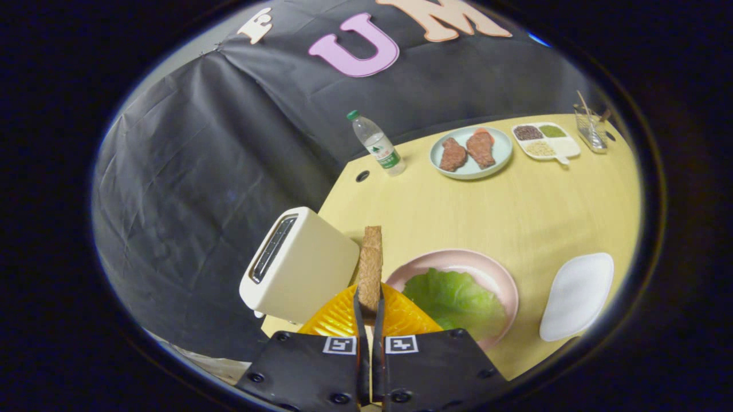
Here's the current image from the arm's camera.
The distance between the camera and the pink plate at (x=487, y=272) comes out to 8.0 in.
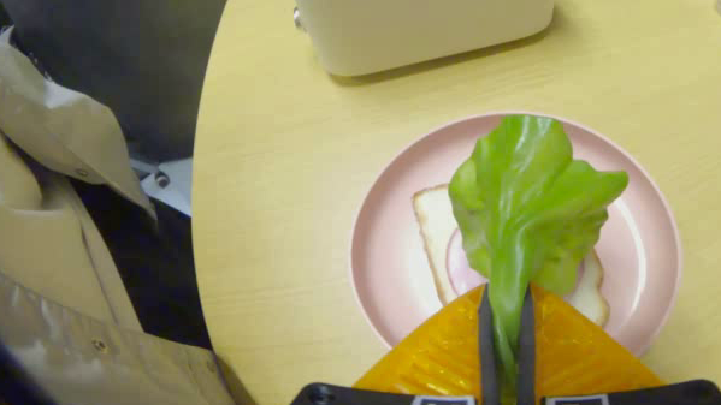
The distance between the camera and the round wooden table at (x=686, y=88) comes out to 9.4 in.
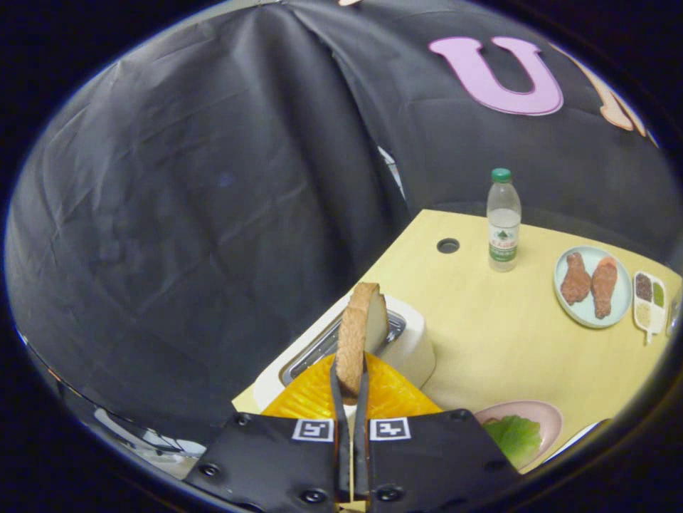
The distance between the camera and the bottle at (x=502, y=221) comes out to 12.3 in.
